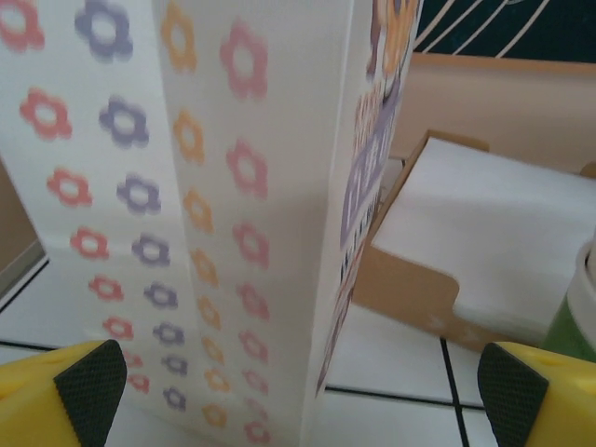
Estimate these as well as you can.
Would the white paper bag seen at (196,176) be right of centre in a horizontally flipped copy of this image?
Yes
Is the white paper bag seen at (196,176) closer to the left or right edge of the photo?
Left
